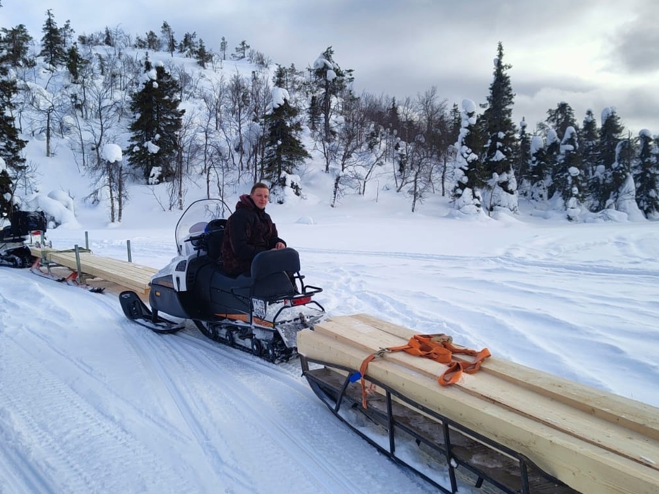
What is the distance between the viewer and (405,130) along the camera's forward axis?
121 feet

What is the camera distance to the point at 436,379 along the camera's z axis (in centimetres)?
279

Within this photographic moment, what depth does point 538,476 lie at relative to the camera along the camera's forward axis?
95.6 inches

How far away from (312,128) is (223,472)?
117ft

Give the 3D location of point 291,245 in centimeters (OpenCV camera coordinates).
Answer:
(-109, -5, 1343)

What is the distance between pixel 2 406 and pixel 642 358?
17.1 ft

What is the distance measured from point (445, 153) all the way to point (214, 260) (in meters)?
33.1

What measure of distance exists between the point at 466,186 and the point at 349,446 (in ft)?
90.0

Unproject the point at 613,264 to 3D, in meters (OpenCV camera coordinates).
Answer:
(5.24, 0.33, 9.39)

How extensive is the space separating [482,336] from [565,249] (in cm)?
823

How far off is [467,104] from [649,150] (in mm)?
17207

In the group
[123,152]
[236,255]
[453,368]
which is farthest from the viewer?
[123,152]

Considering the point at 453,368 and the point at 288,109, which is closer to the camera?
the point at 453,368

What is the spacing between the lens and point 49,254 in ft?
28.6

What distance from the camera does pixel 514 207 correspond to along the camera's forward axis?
106ft

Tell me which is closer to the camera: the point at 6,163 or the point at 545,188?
the point at 6,163

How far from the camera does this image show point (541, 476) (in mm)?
2350

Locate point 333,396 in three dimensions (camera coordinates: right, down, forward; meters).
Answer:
(0.02, 1.09, 3.56)

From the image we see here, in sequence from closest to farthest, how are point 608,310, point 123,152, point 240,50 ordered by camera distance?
point 608,310 < point 123,152 < point 240,50

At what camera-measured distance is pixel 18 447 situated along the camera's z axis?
2.85 meters

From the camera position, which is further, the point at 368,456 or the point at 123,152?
the point at 123,152

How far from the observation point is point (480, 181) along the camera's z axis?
30.2 metres

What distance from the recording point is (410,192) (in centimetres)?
3409
